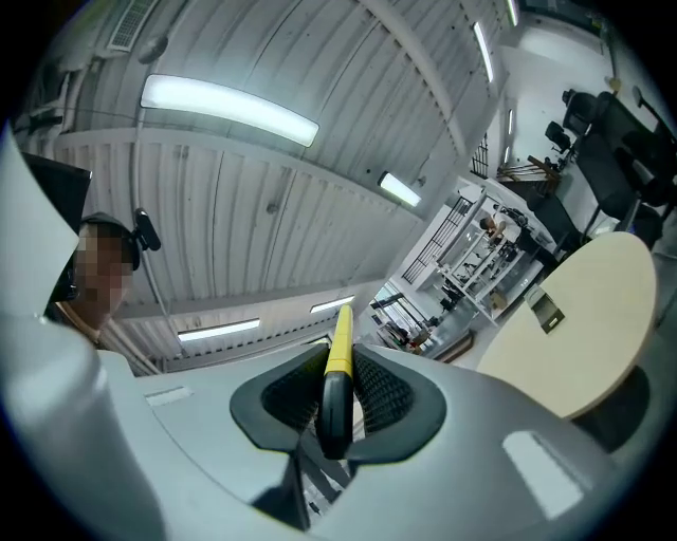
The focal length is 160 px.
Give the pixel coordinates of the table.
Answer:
[578,318]

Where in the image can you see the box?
(544,305)

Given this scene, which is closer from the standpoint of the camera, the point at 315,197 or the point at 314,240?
the point at 315,197

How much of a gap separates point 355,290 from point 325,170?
3.440 m

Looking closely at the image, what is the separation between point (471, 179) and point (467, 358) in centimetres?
378.5

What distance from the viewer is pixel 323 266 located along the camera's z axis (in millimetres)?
2837

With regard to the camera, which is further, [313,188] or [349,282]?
[349,282]

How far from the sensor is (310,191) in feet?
5.632

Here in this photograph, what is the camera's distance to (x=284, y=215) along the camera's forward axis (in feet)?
5.654

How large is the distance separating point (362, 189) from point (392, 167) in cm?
79.1

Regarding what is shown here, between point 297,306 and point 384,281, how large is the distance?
106.22 inches

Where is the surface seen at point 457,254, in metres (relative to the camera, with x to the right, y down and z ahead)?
(6.505, -0.635, 7.613)

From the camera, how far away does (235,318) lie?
7.760 ft

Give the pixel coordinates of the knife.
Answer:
[340, 358]

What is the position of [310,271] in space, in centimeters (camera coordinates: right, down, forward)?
(-51.6, 9.5, 272.0)

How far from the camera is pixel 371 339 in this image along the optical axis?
430.2 centimetres

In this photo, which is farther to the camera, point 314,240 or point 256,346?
point 256,346

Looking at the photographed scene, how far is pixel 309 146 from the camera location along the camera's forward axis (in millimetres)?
1045

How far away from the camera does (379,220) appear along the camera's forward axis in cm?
284.5

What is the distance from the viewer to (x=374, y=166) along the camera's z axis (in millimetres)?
1941
